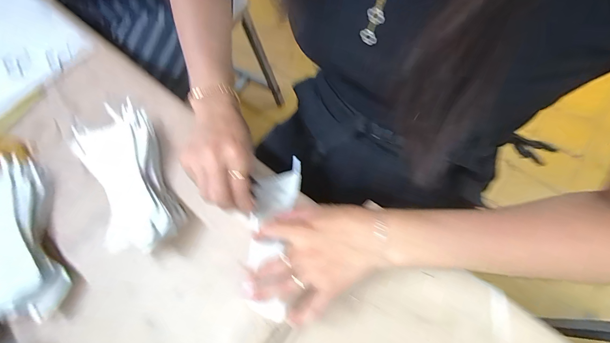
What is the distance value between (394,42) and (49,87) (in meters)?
0.514

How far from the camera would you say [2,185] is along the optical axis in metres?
0.382

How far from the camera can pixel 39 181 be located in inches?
13.89

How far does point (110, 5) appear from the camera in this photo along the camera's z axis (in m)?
0.607

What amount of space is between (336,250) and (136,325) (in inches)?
8.59

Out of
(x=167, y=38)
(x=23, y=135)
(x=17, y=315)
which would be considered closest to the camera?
(x=17, y=315)

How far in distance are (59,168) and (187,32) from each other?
0.247 meters

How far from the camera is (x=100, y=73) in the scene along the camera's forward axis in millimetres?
454

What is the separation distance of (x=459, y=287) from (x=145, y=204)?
370 millimetres

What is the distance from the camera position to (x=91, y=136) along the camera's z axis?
0.365 metres

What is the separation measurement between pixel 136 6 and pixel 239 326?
2.258 ft

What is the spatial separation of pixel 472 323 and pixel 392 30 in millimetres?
310

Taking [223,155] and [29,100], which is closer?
[223,155]

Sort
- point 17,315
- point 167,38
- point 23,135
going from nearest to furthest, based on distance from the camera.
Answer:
point 17,315, point 23,135, point 167,38

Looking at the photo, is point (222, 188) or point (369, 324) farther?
point (369, 324)

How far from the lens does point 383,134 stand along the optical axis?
341mm

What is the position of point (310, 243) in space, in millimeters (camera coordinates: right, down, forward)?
(5, 69, 274)

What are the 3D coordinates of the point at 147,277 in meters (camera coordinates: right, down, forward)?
(-0.166, 0.111, 0.298)

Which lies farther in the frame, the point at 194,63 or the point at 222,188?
the point at 194,63

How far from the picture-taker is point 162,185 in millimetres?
339

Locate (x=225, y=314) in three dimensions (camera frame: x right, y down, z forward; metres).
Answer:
(-0.083, 0.148, 0.294)

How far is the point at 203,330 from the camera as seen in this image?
0.944 ft

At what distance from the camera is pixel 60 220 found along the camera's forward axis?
13.28 inches
